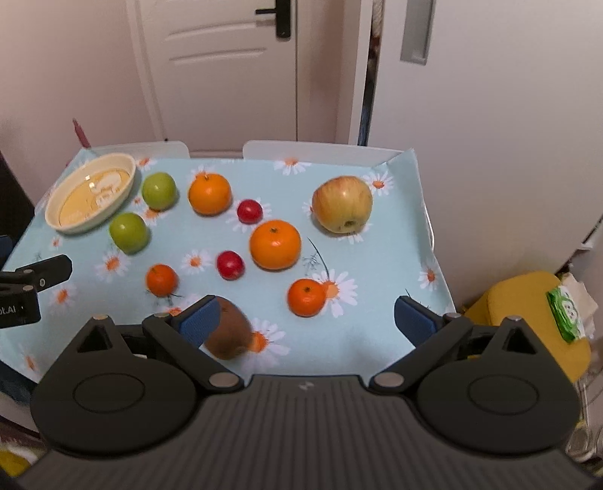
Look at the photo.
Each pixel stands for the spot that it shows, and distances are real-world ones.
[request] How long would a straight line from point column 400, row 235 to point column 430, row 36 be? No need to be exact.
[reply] 32 cm
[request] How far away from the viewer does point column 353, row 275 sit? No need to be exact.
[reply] 31 cm
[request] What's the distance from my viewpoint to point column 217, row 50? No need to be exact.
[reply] 103 cm
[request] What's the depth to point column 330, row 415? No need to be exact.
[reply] 5 cm
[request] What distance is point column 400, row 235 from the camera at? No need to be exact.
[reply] 35 cm
